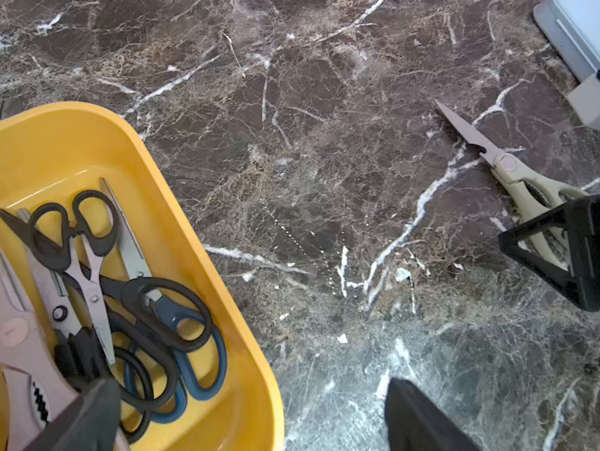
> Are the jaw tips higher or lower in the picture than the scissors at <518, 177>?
lower
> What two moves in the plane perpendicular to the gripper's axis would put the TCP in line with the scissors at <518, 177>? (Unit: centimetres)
right by 24.3 centimetres, then down by 3.0 centimetres
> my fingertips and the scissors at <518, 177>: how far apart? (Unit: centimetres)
about 33.0 centimetres
